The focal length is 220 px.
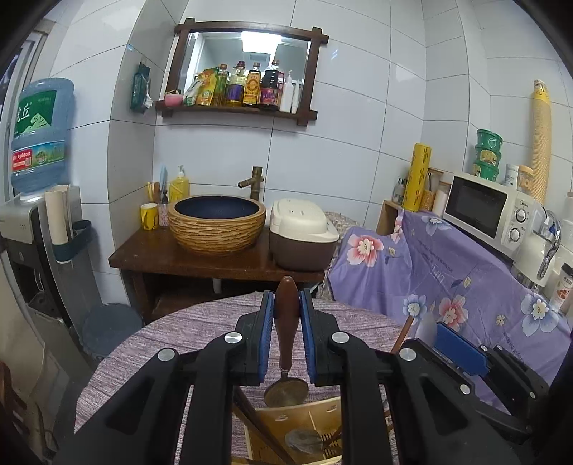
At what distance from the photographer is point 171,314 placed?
0.445 m

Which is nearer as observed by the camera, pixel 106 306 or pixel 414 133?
pixel 106 306

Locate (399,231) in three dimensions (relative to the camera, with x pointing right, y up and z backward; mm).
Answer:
(560, 44, -994)

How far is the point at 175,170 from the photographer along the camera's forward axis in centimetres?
95.2

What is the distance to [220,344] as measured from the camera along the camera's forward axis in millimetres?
74

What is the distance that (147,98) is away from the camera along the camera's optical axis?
1.929 feet

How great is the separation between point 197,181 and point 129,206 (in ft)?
1.212

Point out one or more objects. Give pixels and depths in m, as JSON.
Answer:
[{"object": "wooden-handled spoon", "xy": [285, 322], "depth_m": 0.116}]

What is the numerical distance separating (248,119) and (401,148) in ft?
2.872

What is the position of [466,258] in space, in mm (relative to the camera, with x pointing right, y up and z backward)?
(675, -69, -619)

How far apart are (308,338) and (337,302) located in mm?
533

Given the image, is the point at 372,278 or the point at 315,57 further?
the point at 315,57

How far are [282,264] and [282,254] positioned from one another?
0.146 feet

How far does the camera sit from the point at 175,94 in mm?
725

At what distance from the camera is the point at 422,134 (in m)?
1.049

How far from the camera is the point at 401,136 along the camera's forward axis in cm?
105.8

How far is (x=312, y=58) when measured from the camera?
0.799m

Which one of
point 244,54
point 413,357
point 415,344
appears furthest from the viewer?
point 244,54
